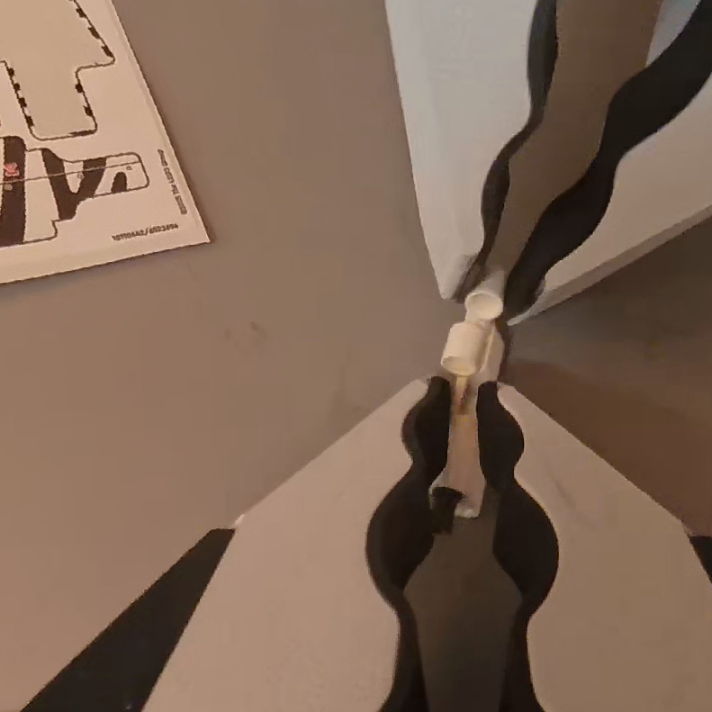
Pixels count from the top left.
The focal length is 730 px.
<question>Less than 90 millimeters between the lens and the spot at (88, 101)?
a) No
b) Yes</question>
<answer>a)</answer>
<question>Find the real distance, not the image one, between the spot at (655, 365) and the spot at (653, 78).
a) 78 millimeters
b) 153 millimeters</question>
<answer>a)</answer>
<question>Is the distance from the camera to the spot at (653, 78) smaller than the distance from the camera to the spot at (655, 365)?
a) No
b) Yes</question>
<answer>b)</answer>
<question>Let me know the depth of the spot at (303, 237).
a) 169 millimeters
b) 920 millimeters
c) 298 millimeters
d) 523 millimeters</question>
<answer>a)</answer>
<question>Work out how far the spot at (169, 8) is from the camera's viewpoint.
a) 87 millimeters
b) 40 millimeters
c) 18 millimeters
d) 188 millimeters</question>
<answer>d)</answer>
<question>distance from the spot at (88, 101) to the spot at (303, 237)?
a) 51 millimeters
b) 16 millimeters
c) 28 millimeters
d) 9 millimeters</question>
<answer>a)</answer>
